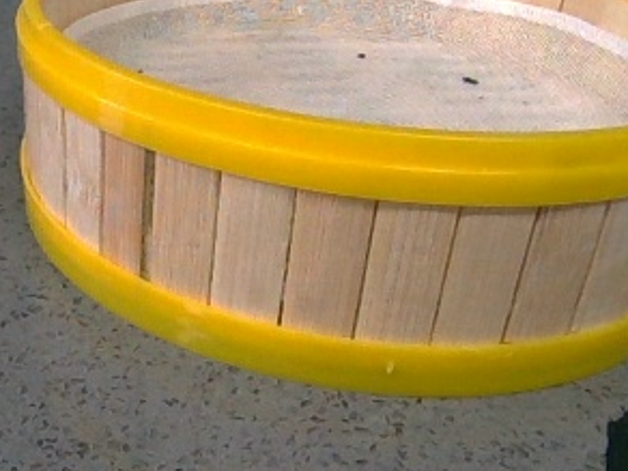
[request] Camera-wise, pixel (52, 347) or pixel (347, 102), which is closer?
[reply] pixel (52, 347)
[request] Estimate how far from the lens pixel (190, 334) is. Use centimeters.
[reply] 21.2
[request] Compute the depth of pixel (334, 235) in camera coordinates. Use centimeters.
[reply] 19.1
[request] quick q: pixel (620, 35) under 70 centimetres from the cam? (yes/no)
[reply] Yes
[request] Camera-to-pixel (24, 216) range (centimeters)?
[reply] 26.3
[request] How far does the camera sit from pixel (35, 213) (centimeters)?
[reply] 24.4
